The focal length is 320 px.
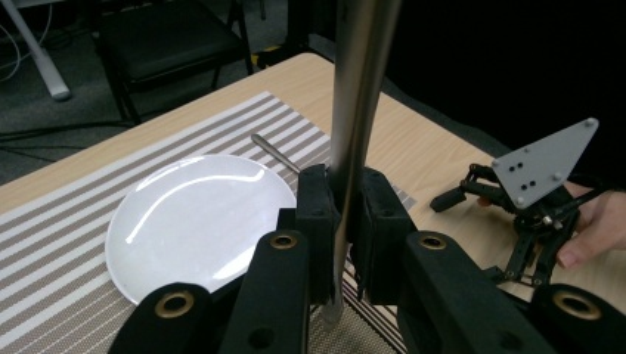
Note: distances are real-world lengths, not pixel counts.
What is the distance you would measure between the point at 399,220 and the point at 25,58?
7.333ft

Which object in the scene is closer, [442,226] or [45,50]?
[442,226]

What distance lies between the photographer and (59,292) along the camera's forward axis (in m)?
0.304

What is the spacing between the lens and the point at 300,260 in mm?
65

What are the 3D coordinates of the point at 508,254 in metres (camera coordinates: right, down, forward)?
(0.222, 0.088, 0.362)

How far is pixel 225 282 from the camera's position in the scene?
0.316 m

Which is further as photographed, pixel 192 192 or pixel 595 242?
pixel 192 192

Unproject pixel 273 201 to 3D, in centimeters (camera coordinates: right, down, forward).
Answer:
(-4.6, 2.8, 37.7)

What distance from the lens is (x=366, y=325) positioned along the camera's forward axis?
301mm

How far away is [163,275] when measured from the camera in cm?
31.6

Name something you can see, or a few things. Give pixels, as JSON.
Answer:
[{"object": "long metal utensil", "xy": [358, 103]}]

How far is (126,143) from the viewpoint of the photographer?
0.434 meters

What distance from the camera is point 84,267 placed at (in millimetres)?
321

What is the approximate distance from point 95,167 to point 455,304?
462 millimetres

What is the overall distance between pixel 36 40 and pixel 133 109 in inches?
43.59

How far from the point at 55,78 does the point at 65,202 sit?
4.874 ft

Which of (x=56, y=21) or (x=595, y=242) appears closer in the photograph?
(x=595, y=242)

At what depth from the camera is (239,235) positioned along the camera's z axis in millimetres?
350
